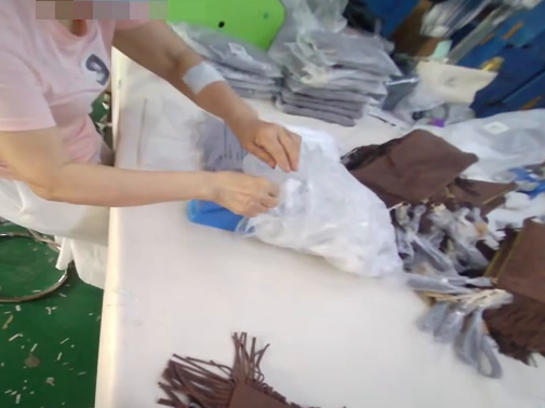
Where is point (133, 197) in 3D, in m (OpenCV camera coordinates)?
(-0.184, -0.016, 0.435)

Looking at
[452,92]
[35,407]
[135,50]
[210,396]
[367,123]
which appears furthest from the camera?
[452,92]

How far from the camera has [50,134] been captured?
386mm

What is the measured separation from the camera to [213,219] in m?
0.610

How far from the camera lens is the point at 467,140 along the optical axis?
1.377 m

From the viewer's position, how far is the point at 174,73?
644 millimetres

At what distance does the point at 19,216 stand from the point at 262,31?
1012 millimetres

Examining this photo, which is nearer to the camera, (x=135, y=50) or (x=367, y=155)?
(x=135, y=50)

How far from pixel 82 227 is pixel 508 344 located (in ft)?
3.080

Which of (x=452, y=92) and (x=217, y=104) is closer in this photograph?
(x=217, y=104)

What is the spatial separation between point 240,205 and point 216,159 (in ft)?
0.995

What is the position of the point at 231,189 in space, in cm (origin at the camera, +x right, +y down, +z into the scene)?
(-5.8, -2.6, 48.7)

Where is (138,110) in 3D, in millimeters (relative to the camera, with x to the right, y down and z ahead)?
(-315, -291, 821)

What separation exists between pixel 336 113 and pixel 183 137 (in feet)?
2.245

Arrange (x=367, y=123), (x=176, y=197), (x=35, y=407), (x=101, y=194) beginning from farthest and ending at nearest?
(x=367, y=123), (x=35, y=407), (x=176, y=197), (x=101, y=194)

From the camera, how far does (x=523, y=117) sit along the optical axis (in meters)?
1.419

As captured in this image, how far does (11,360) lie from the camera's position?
30.61 inches

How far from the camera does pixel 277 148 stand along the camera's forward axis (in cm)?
56.4

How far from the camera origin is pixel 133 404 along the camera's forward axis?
0.998ft

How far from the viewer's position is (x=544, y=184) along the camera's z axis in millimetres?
1636

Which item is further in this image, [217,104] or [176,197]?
[217,104]

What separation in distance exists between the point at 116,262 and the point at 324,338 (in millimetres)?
362

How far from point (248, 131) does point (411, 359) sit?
56.0 cm
